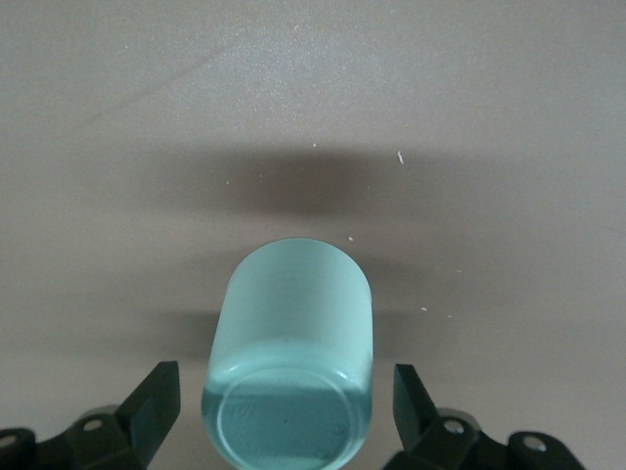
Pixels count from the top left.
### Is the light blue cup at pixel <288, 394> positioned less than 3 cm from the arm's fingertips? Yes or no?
no

